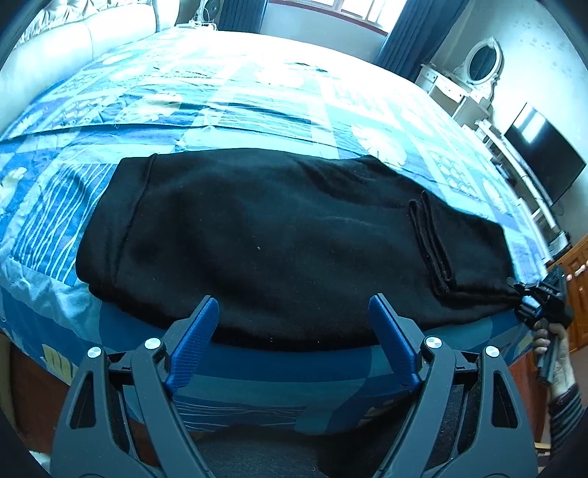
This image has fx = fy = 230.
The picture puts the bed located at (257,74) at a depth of 0.45 m.
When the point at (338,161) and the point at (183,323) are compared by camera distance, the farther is the point at (338,161).
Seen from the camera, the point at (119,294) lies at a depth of 0.11 m.
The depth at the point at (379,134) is 0.39 m.
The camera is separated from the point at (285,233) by 0.17 m.
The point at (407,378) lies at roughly 0.06 m from the camera.
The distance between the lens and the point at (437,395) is 0.04 m.
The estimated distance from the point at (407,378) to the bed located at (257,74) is 0.61 m.
